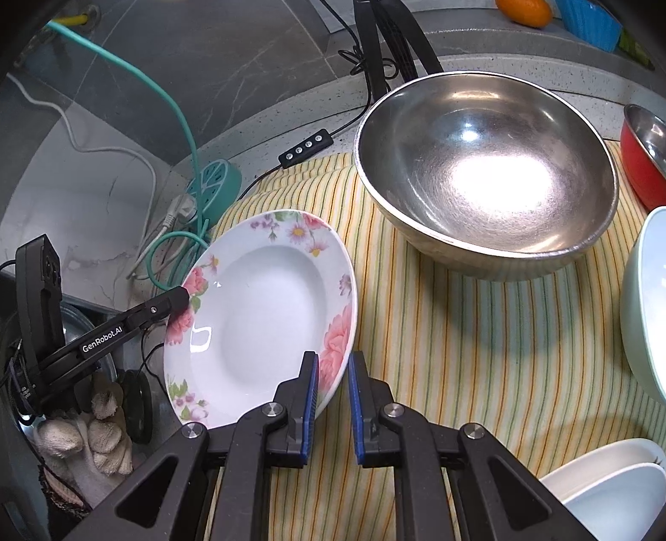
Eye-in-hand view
Find a plate. Give the pixel, then the depth in inches. (263, 319), 7.3 inches
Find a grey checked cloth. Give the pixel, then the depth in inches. I can't find the grey checked cloth in this picture.
Quick check: how far is point (396, 445) from point (391, 192)? Answer in a sentence. A string stretched from point (396, 445) to point (391, 192) would measure 4.6 inches.
Is point (449, 297) nearer than 3 inches to the camera or not? Yes or no? no
Given the large steel bowl near (484, 175) and point (222, 169), return the one farther from the camera. Answer in a sentence. Looking at the large steel bowl near (484, 175) and point (222, 169), the one further back is point (222, 169).
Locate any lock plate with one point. No lock plate in view, so I can't say.
